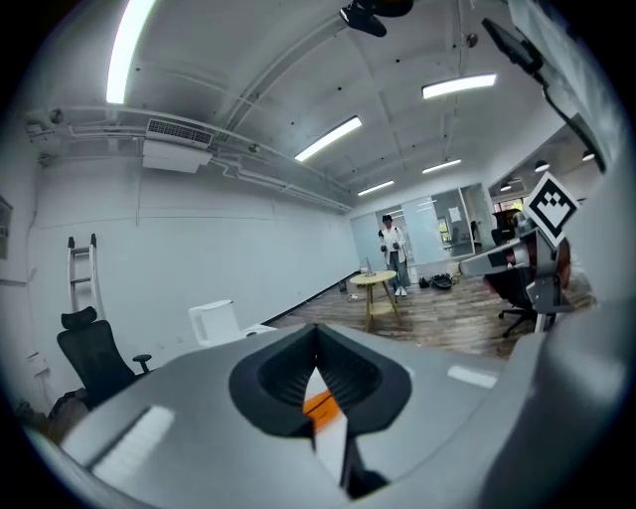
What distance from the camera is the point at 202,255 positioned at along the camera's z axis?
1.85 meters

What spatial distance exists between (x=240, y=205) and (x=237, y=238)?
630 mm

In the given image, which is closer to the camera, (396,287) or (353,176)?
(396,287)

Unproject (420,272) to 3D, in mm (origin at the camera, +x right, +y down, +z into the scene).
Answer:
(2815, 511, 3485)

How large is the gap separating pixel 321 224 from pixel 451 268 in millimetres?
3564

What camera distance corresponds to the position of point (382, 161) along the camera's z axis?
376.3 cm

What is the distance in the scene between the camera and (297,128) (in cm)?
224.6

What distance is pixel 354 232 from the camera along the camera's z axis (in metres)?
5.50

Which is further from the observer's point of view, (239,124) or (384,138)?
(384,138)

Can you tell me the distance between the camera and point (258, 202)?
2.79 metres

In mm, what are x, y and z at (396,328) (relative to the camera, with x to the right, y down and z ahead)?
(967, 893, 1550)

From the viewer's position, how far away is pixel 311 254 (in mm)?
3732

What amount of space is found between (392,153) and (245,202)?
13.157 ft

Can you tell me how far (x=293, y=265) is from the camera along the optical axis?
3199 millimetres

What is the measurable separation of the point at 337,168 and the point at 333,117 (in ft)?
6.20

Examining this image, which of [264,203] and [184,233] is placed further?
[264,203]

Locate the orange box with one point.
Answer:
[321, 405]

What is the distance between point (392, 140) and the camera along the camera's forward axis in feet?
9.56
